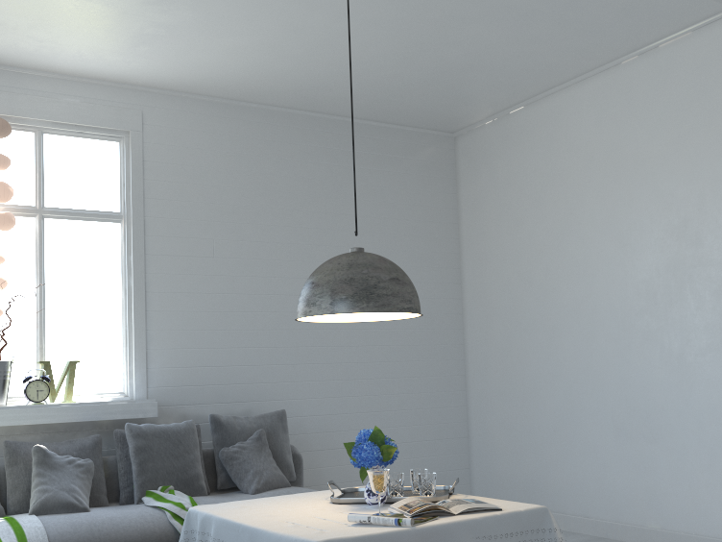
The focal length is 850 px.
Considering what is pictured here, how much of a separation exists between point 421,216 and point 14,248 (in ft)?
11.7

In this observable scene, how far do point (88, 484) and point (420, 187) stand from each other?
13.3 feet

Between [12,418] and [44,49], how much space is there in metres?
2.55

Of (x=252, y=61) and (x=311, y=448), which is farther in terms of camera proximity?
(x=311, y=448)

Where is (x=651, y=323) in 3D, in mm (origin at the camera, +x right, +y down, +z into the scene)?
(2143, 384, 6157)

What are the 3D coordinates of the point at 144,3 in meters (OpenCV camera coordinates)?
(-1.33, -1.65, 5.46)

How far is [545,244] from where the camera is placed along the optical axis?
720 centimetres

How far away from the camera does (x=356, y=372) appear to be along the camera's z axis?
7548mm

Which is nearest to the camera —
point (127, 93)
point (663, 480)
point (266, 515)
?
point (266, 515)

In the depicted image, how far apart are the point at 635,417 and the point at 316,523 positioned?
3531 mm

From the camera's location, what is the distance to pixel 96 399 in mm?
6453

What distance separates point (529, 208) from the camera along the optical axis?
7.40 metres

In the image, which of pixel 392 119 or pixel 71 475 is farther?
pixel 392 119

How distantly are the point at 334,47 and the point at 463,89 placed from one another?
1.41 meters

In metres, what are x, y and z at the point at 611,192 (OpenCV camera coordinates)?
(1.95, -0.61, 6.57)

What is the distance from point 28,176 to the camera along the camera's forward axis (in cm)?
649

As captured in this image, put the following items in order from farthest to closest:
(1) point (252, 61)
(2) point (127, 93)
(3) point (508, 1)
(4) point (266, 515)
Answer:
(2) point (127, 93) > (1) point (252, 61) > (3) point (508, 1) > (4) point (266, 515)

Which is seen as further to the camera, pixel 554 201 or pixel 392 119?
pixel 392 119

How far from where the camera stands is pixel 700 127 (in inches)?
231

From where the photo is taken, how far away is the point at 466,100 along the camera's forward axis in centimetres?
742

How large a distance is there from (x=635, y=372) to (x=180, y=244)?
3688mm

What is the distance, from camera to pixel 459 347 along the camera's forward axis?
8.14 meters

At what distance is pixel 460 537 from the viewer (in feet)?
10.9
